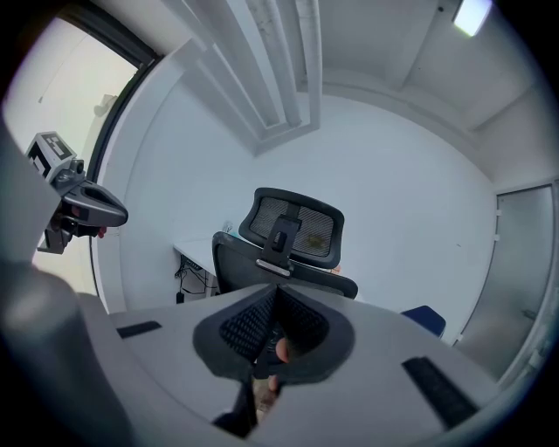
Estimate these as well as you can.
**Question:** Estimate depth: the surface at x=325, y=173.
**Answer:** Approximately 1017 millimeters.

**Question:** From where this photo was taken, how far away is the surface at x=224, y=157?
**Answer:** Maybe 852 millimeters.

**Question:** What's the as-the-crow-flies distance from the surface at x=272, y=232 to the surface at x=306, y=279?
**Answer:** It's about 161 millimeters.

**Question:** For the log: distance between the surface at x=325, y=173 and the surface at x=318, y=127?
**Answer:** About 462 millimeters, straight-line.

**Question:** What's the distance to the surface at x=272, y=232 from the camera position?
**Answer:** Roughly 318 millimeters from the viewpoint.

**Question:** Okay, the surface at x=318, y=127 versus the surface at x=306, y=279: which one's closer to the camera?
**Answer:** It looks like the surface at x=306, y=279 is nearer.

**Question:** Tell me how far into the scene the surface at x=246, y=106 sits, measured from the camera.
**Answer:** I'd estimate 829 millimeters.

